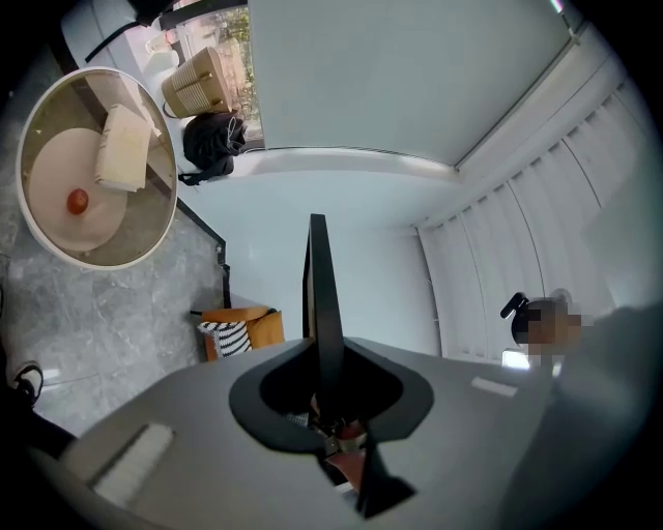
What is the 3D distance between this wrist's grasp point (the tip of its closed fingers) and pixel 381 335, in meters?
1.958

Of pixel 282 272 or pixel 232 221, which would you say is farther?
pixel 282 272

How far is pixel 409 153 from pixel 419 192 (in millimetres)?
364

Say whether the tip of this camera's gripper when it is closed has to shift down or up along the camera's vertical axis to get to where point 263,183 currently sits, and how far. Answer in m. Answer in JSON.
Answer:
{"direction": "up", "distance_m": 0.590}

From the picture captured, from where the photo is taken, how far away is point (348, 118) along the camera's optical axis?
75.0cm

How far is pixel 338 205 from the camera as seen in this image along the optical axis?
4.481 ft

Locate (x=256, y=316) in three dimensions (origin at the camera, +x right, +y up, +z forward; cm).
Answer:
(-64.0, -46.1, 123.7)

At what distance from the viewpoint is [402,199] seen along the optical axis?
4.520 feet

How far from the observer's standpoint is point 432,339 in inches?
73.18

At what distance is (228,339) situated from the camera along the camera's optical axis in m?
0.929

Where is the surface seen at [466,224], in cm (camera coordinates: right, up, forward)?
(165.1, 47.5, 150.5)

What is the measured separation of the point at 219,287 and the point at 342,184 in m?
1.651

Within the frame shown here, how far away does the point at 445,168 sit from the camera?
119.0 centimetres

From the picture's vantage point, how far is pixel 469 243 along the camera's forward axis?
149.5cm

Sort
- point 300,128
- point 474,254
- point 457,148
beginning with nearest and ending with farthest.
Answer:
point 300,128, point 457,148, point 474,254

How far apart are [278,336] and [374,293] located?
1.199 metres

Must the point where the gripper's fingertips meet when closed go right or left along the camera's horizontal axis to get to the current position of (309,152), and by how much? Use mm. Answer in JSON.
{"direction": "left", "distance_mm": 154}

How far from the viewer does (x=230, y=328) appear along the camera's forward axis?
3.214ft

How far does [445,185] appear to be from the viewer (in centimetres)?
117.7

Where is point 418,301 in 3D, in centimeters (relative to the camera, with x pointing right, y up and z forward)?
(119.3, -52.7, 192.8)

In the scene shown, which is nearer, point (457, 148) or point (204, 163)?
point (204, 163)

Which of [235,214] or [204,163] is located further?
[235,214]

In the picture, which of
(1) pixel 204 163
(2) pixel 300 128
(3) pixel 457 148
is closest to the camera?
(1) pixel 204 163

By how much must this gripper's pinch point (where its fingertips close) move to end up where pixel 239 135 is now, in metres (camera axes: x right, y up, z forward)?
(-0.543, 0.813, 0.577)

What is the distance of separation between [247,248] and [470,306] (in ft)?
9.268

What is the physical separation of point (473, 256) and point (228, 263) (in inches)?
114.35

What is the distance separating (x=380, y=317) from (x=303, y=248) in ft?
4.142
